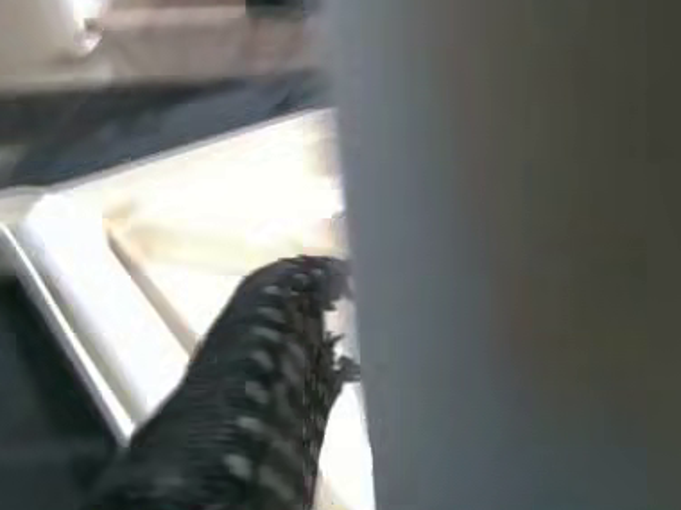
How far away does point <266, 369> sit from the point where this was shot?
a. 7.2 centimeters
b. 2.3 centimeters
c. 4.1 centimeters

a.

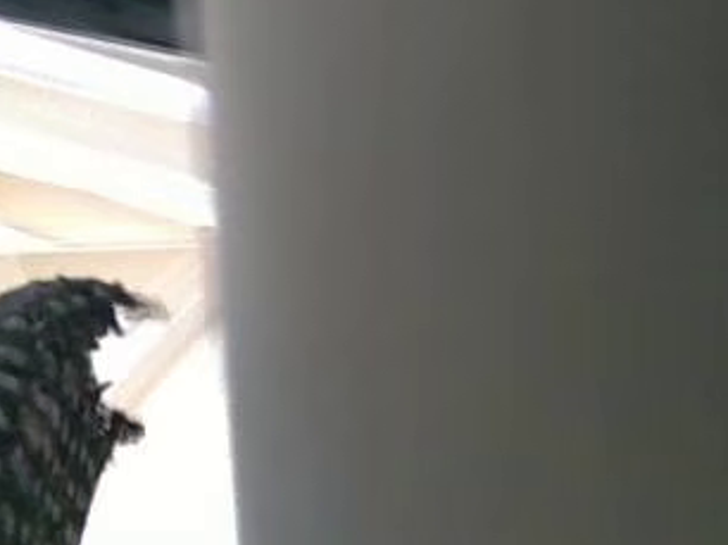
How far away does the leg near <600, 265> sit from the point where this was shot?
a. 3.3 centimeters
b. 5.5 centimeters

b.

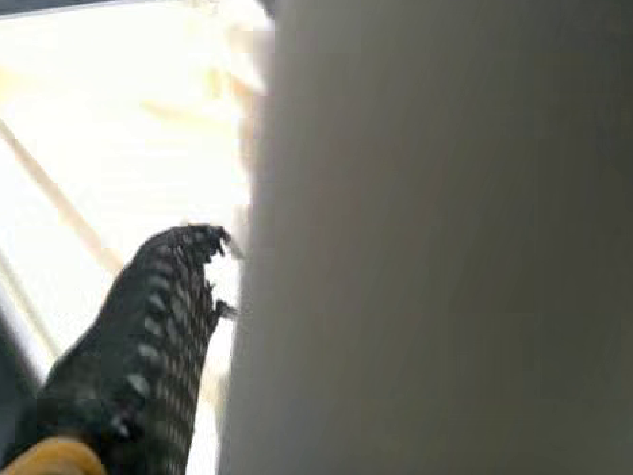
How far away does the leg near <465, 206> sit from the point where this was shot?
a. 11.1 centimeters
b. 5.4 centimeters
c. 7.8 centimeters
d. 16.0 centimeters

b.

